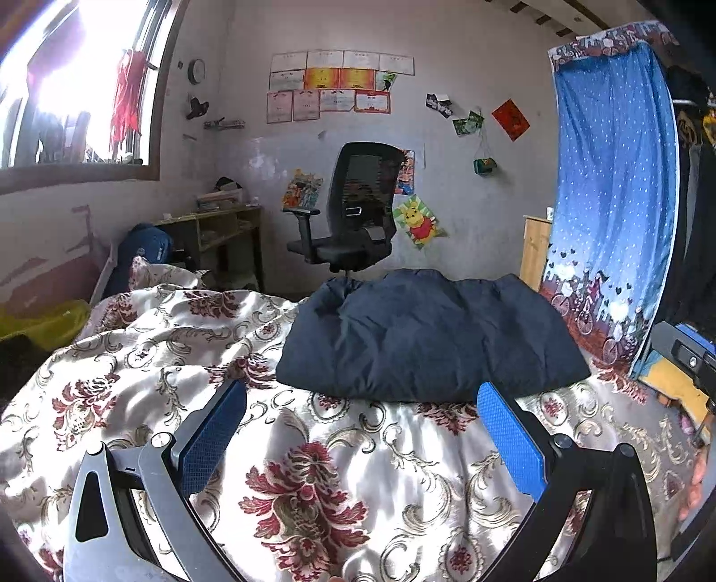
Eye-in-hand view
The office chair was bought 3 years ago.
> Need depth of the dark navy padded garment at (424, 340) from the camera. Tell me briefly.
Roughly 387 millimetres.
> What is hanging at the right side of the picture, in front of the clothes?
A patterned curtain
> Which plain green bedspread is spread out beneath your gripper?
The bedspread isn't plain green; it is whitish with a red floral and scroll pattern.
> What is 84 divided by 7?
84 divided by 7 is 12.
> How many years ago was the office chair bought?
The office chair was bought 3 years ago.
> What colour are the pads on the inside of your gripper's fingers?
The pads are bright blue.
